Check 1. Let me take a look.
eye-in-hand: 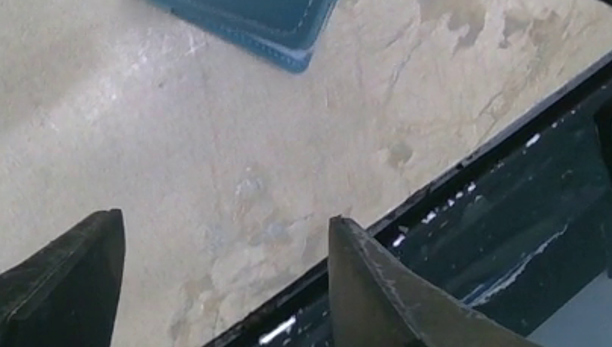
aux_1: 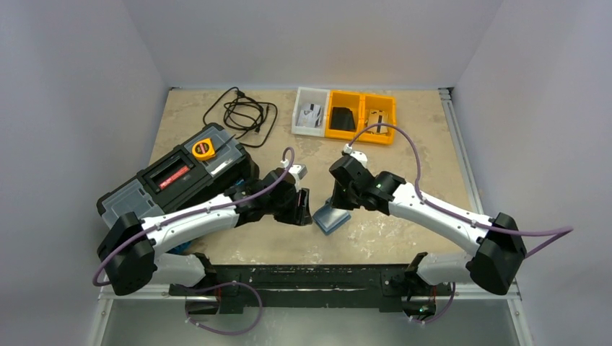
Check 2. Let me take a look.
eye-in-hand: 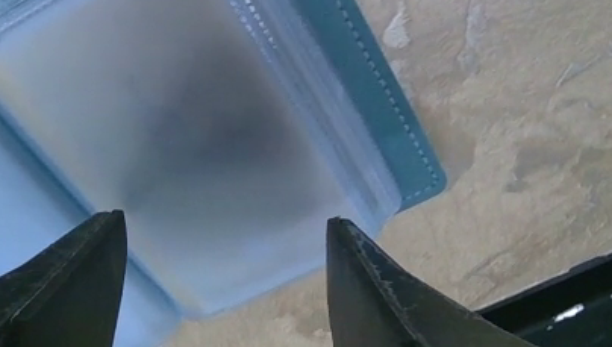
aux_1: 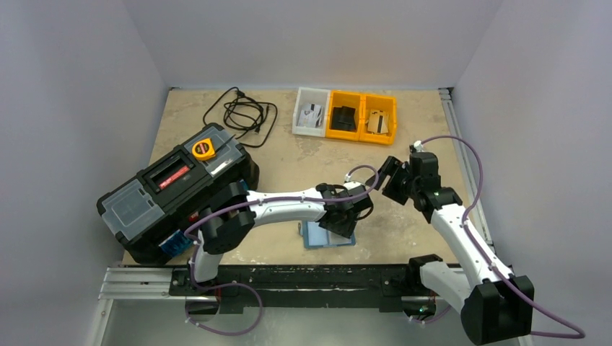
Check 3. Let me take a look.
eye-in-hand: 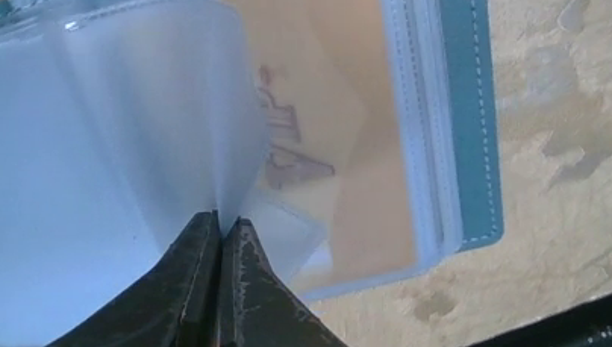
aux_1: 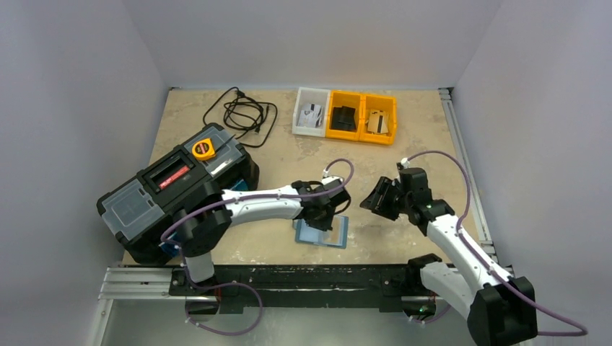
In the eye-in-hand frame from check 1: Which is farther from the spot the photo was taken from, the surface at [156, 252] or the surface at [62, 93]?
The surface at [156, 252]

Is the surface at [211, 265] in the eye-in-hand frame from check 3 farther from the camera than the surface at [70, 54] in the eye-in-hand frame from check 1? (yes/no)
No

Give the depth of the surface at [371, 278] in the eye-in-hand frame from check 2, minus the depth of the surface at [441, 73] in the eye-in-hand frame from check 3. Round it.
-6 centimetres

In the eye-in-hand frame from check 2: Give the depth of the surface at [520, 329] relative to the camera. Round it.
22 centimetres

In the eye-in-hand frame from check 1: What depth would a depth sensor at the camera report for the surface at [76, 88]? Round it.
21 centimetres

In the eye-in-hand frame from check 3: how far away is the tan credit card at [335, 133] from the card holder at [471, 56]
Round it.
4 centimetres

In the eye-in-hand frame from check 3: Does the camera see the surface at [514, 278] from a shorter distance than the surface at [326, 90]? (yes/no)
No

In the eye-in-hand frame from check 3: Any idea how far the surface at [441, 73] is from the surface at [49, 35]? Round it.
9 centimetres

